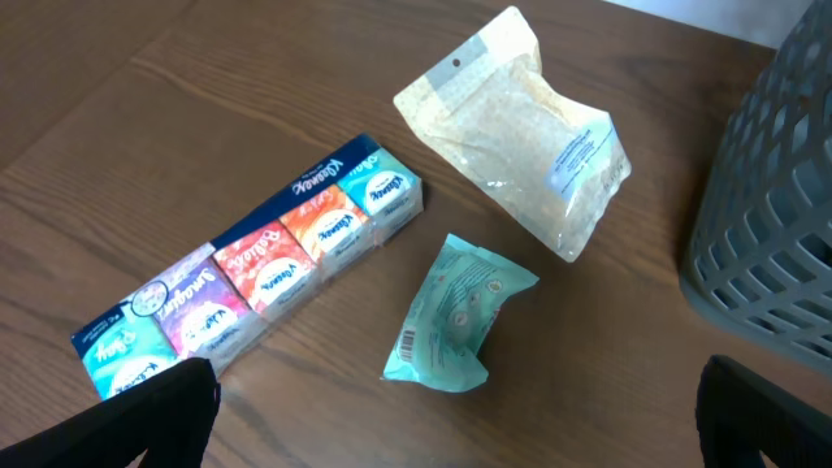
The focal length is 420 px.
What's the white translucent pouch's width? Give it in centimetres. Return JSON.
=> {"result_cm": 11.1}
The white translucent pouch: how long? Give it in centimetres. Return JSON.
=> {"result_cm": 21.9}
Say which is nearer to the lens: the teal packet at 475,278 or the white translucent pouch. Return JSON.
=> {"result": "teal packet"}
